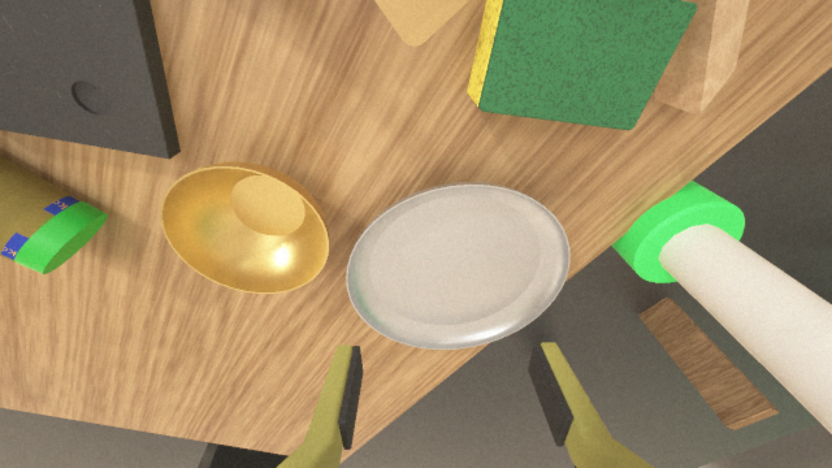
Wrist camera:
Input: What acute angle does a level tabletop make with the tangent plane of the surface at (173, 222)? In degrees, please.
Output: 78 degrees
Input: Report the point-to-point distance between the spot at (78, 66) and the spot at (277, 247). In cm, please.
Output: 15cm
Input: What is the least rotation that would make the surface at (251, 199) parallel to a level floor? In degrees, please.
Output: 0 degrees
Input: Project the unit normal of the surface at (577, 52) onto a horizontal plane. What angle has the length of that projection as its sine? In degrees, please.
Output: 0 degrees
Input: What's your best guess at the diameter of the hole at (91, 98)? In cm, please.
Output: 2cm
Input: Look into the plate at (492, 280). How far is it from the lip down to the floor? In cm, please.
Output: 2cm
